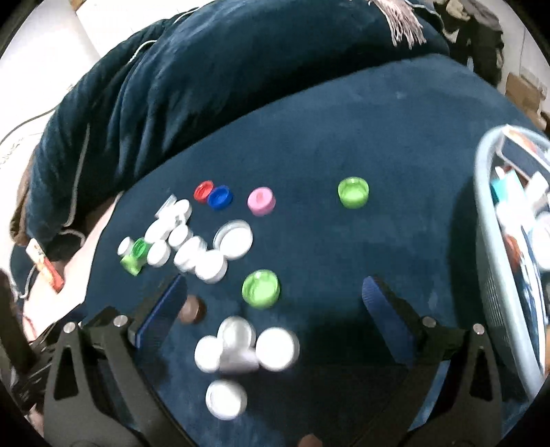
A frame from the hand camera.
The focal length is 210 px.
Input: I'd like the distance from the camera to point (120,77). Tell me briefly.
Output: 29.4 cm from the camera.
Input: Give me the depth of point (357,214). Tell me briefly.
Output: That's 19.4 cm.
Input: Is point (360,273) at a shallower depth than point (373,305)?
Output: No.
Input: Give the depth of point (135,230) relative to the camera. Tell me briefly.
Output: 31.6 cm.
